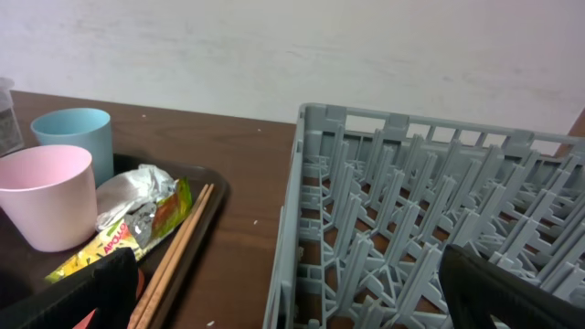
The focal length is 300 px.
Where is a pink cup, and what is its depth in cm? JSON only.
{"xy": [33, 205], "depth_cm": 23.7}
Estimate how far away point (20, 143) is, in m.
0.425
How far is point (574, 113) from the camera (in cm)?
57.1
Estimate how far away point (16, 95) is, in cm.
59.2
